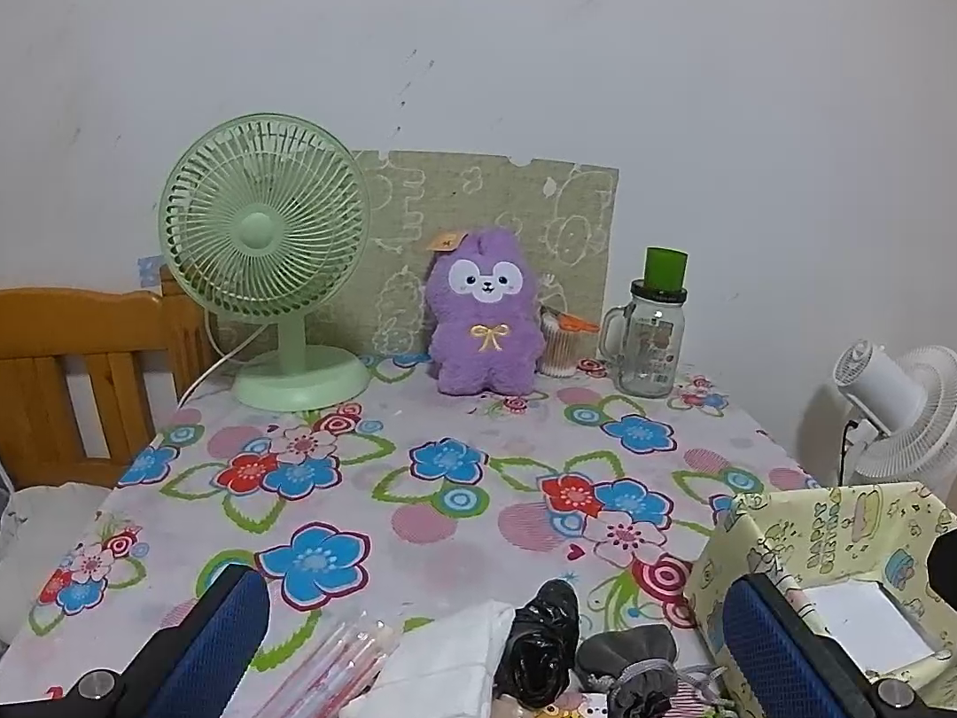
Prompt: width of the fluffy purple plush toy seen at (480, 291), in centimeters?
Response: 12.9 cm

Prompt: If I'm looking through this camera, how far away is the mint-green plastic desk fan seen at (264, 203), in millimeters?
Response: 449 mm

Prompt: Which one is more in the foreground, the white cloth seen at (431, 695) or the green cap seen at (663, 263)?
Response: the white cloth

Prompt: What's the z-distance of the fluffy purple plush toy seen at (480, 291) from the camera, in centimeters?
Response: 64.9 cm

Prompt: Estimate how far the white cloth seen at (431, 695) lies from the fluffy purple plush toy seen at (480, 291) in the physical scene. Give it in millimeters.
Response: 514 mm

